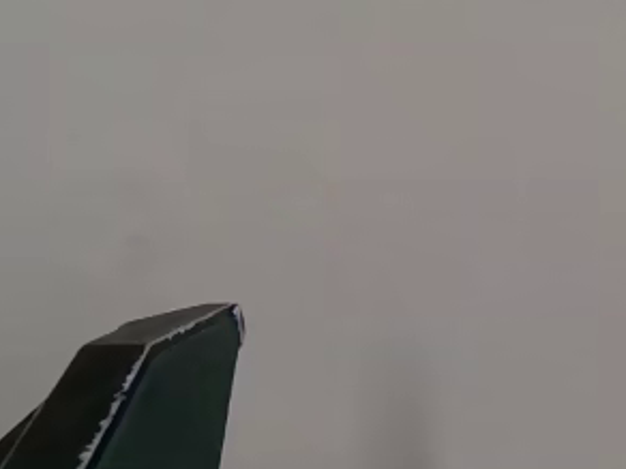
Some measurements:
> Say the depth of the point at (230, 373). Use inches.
4.1
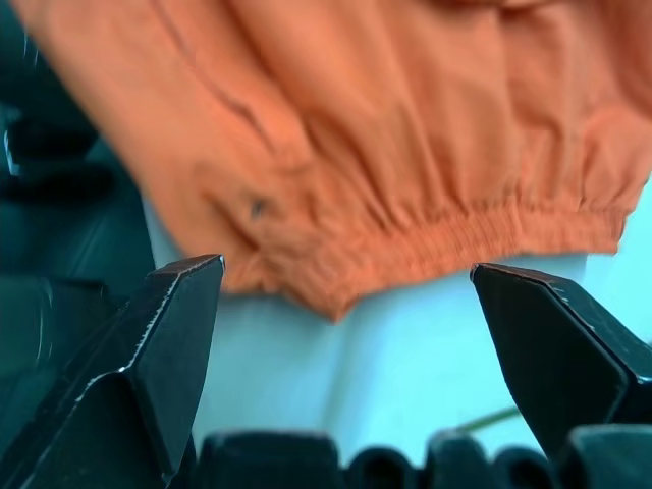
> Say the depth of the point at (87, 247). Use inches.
31.9
